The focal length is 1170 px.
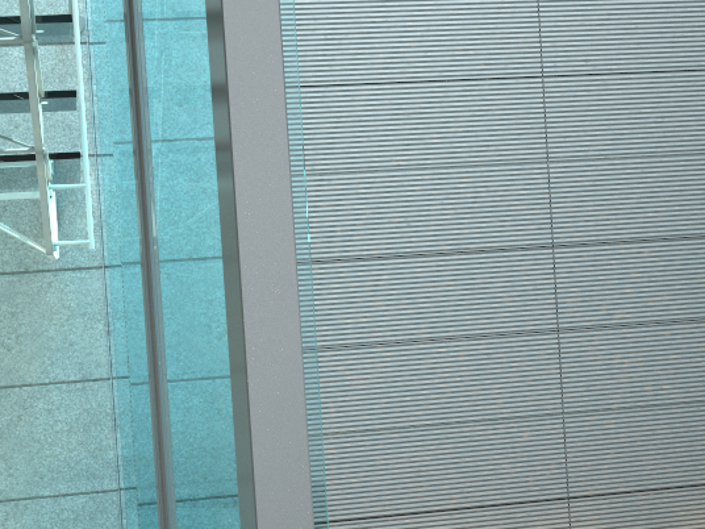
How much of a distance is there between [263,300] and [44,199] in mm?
2585

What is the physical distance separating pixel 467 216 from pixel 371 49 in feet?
2.27

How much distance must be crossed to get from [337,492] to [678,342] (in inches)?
55.4

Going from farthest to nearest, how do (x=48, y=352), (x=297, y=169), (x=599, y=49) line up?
(x=599, y=49) > (x=48, y=352) > (x=297, y=169)

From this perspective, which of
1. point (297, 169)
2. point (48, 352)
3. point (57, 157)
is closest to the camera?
point (297, 169)

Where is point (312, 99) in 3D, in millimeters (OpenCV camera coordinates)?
(-145, -585, 4160)

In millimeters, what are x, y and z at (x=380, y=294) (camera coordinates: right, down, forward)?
(99, 107, 4200)

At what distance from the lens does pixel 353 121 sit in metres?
4.20

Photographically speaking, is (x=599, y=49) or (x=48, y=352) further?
(x=599, y=49)

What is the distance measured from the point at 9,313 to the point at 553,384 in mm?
1993

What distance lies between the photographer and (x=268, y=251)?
1.83 ft

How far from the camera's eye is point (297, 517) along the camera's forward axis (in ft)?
1.83

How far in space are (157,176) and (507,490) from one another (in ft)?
11.1

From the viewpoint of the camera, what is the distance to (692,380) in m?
4.47

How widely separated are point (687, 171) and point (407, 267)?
114cm

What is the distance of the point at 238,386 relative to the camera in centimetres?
58

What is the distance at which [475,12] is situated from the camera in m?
4.30

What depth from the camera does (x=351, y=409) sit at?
4175 mm

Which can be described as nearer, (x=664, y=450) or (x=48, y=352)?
(x=48, y=352)

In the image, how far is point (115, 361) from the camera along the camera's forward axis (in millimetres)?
3242

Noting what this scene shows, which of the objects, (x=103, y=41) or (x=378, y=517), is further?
(x=378, y=517)

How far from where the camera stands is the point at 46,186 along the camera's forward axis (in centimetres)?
298

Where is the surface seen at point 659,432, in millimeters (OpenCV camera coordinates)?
(1140, 627, 4434)
